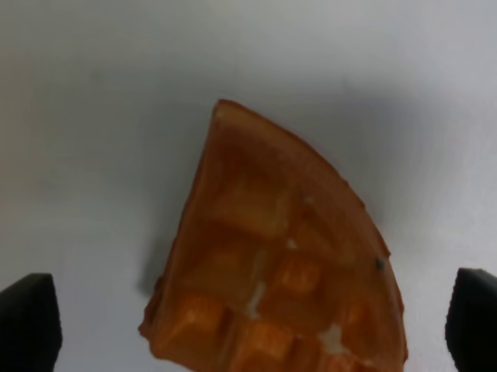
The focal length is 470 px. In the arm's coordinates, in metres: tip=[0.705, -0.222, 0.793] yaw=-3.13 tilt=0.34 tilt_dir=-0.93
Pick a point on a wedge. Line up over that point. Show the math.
Wedge: pixel (279, 271)
Spot straight below the gripper: (264, 291)
Gap right in the picture ~ 0.004 m
Gap up in the picture ~ 0.006 m
Picture right, in the arm's axes = (cos(yaw), sin(yaw)) = (cos(-3.13), sin(-3.13)) = (-1.000, -0.012)
Picture up, in the arm's axes = (-sin(yaw), cos(yaw)) = (0.012, -1.000)
Move = gap right * picture right + gap up * picture up = 0.004 * (-1.000, -0.012) + 0.006 * (0.012, -1.000) = (-0.004, -0.006) m
New position = tip + move = (0.705, -0.222) + (-0.004, -0.006) = (0.701, -0.228) m
Distance to move = sqrt((-0.004)**2 + (-0.006)**2) = 0.007 m
Lined up already (within 0.02 m)? 0.007 < 0.02, so yes
